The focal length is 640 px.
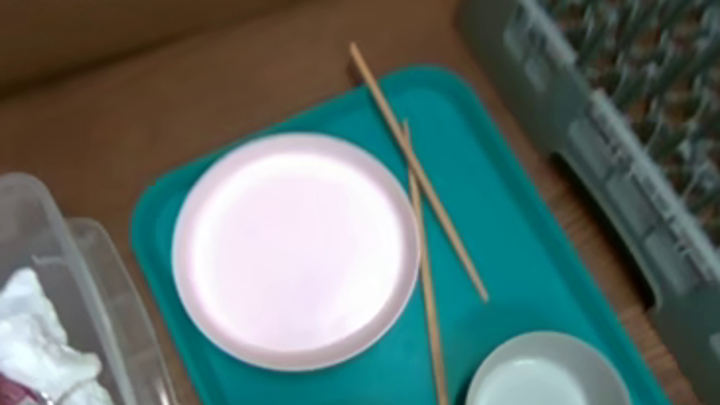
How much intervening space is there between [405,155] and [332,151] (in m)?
0.062

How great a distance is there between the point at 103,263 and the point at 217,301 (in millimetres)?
92

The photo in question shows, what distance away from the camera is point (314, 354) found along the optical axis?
1.561ft

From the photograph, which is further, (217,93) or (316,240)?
(217,93)

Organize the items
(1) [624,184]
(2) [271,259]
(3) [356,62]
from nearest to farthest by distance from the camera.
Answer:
(1) [624,184] < (2) [271,259] < (3) [356,62]

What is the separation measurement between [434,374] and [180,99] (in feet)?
1.013

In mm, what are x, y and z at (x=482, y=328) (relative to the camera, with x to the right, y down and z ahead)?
(96, 99, 494)

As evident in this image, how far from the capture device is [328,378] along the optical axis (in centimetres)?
48.0

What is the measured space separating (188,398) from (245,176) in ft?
0.572

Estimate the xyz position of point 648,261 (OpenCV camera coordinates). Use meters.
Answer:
(0.221, 0.045, 0.474)

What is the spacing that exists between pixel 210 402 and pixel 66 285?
0.466ft

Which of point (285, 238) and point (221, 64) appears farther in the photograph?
point (221, 64)

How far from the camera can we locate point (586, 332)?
49.6cm

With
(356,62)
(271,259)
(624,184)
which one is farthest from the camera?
(356,62)

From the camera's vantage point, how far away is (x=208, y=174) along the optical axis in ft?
1.670

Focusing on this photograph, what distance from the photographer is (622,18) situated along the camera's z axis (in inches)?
22.60

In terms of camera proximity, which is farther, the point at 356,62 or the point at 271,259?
the point at 356,62

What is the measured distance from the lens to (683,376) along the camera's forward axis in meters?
0.489

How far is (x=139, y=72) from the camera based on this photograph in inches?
22.19

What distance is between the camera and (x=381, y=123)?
1.813ft

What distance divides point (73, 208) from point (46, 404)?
15.3 cm

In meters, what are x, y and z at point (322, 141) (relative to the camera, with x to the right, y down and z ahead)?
(-0.029, -0.049, 0.525)

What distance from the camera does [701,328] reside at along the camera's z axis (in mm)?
449
